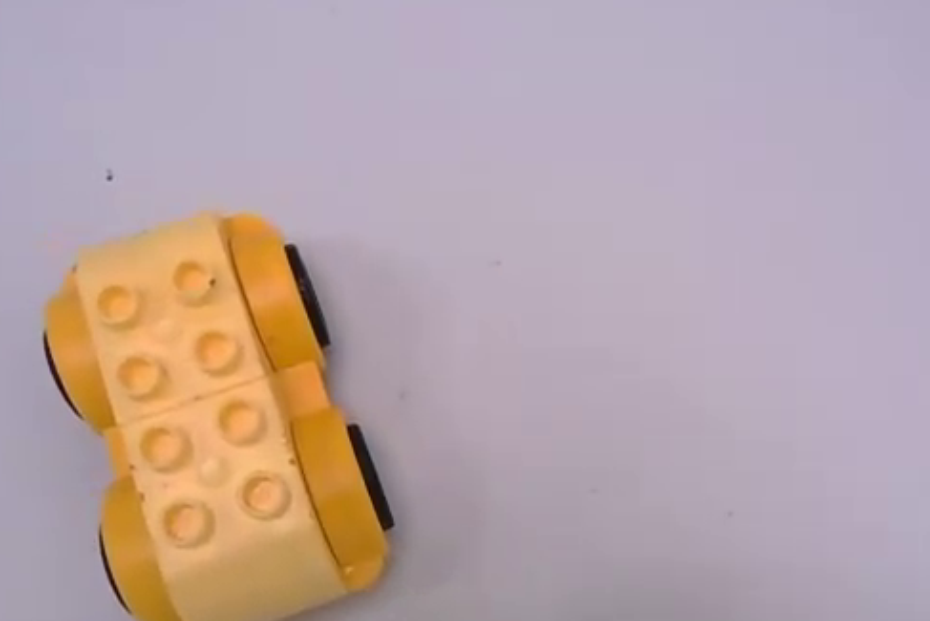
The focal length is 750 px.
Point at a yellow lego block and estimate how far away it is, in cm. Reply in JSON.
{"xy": [186, 337], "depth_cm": 15.4}
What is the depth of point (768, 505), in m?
0.20
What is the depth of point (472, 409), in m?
0.20
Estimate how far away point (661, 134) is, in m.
0.22
